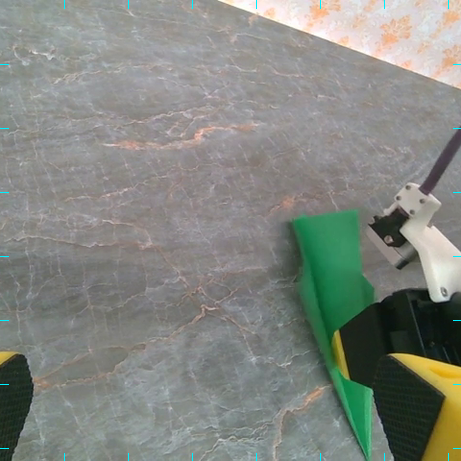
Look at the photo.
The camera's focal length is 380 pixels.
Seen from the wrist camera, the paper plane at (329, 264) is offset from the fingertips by 11.5 centimeters right.
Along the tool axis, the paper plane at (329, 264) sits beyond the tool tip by 22.7 centimeters.
